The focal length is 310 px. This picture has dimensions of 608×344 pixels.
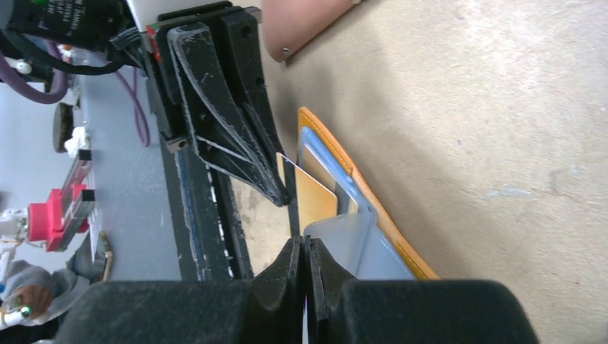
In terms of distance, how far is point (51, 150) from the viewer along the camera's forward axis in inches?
99.18

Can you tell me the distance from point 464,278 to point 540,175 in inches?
2.64

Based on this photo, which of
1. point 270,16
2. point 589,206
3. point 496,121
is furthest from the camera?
point 270,16

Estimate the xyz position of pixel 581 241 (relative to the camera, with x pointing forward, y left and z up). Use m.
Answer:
(0.139, -0.123, -0.030)

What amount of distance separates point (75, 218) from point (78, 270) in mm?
328

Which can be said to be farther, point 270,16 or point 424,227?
point 270,16

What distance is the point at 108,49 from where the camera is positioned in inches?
8.61

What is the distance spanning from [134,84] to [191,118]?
433 mm

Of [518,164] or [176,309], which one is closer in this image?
[176,309]

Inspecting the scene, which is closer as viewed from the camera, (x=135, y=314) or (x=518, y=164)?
(x=135, y=314)

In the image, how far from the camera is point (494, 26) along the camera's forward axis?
0.543ft

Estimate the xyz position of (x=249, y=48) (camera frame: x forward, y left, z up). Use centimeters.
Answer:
(19.7, 3.8, 8.1)

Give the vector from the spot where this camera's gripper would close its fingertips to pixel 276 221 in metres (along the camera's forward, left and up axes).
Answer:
(0.141, 0.028, -0.006)

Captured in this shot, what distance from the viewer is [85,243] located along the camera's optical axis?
3.227 ft

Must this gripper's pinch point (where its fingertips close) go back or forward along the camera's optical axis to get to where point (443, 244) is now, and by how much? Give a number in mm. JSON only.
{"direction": "forward", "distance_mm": 36}

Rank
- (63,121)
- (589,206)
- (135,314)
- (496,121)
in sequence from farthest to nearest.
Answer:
(63,121) > (496,121) > (589,206) > (135,314)

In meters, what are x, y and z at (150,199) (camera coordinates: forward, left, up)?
(0.487, 0.250, -0.038)

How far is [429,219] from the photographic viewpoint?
188mm

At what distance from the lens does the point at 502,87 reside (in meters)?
0.162

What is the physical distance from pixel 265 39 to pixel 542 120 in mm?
213

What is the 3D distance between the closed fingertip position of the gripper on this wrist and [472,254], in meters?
0.096

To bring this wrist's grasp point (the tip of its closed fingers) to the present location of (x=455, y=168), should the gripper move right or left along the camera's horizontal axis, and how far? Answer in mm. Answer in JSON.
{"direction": "right", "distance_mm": 86}

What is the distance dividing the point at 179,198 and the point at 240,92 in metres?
0.261

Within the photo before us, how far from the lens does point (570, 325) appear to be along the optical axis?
5.57 inches

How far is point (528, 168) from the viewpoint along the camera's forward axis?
0.154 meters

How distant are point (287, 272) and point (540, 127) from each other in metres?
0.143

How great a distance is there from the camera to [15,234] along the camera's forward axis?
906 mm
